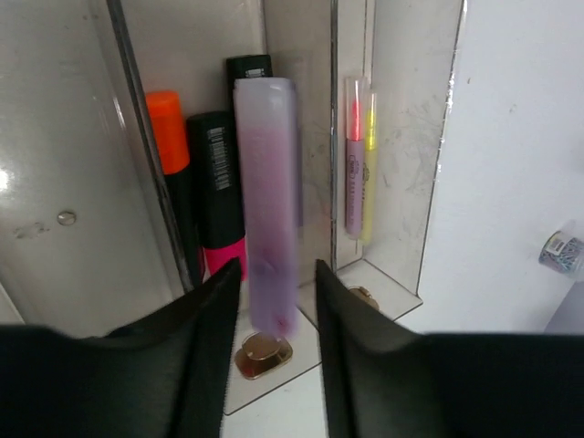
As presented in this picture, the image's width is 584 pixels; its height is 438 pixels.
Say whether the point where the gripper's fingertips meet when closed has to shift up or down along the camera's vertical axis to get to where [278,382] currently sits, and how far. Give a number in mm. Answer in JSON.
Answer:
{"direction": "down", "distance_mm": 80}

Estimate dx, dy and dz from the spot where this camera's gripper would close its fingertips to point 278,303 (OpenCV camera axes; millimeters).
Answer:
(0, 24, 31)

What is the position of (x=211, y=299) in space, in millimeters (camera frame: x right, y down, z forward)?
(-22, 21, 97)

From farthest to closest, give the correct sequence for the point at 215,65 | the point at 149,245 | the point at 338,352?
the point at 149,245, the point at 215,65, the point at 338,352

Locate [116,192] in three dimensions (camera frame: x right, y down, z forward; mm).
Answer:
(-88, -15, 180)

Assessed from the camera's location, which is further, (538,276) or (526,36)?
(538,276)

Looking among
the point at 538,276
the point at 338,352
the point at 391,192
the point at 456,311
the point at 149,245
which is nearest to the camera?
the point at 338,352

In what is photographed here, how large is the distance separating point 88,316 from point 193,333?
0.15 meters

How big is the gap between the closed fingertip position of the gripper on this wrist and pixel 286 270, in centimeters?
3.1

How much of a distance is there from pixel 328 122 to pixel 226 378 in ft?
0.37

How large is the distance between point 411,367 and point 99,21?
174 millimetres

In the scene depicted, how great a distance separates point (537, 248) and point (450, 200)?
0.921ft

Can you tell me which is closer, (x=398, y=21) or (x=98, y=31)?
(x=98, y=31)

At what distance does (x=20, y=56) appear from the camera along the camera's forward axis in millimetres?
139

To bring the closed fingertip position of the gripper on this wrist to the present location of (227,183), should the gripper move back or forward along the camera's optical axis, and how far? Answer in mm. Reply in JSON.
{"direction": "forward", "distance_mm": 40}

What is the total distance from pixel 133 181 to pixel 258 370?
0.14m

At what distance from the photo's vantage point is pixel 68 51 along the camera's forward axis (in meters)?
0.15

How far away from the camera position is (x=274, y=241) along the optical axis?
0.578 feet

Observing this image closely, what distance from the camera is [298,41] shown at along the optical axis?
16.3cm

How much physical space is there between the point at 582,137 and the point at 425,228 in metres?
0.35

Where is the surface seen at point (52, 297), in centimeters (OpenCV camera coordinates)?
(-12.5, 4.0, 18.6)

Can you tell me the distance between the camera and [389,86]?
226mm

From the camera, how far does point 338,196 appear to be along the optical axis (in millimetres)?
262

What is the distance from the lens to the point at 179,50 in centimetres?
16.7

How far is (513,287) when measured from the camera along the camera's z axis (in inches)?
21.01

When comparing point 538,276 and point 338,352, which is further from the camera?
point 538,276

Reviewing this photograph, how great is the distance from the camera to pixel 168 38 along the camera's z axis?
0.16m
